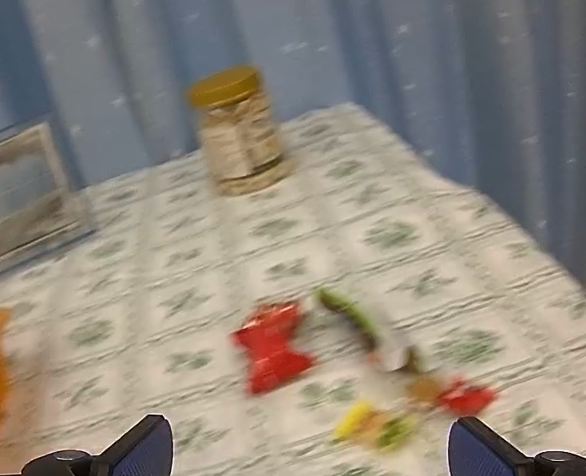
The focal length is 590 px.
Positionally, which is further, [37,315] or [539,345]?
[37,315]

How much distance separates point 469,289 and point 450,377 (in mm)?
100

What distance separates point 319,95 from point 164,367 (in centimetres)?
61.6

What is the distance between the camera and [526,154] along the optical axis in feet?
3.424

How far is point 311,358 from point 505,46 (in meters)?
0.773

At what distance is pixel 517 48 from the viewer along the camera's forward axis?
0.950 metres

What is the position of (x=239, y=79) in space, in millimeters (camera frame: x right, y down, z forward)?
(-63, -189, 693)

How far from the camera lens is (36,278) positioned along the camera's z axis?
0.689 meters

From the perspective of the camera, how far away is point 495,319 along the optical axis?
1.390ft

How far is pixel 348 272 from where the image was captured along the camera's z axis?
20.84 inches

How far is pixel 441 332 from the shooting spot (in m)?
0.429

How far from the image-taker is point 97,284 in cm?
63.0

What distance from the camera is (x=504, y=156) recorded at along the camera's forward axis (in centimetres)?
108.8

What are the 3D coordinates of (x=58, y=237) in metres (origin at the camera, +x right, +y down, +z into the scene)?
(-0.299, -0.004, 0.725)

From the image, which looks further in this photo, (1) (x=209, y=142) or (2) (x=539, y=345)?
(1) (x=209, y=142)

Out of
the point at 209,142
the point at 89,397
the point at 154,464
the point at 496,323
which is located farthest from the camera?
the point at 209,142

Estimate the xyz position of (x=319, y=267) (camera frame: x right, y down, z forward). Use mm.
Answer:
(25, 27, 549)

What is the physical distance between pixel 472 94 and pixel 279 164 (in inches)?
20.37

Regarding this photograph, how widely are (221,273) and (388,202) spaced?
0.601 feet

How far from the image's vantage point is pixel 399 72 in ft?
3.442

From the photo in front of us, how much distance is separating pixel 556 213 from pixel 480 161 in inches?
9.05

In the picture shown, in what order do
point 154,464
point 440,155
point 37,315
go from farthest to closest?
point 440,155 → point 37,315 → point 154,464
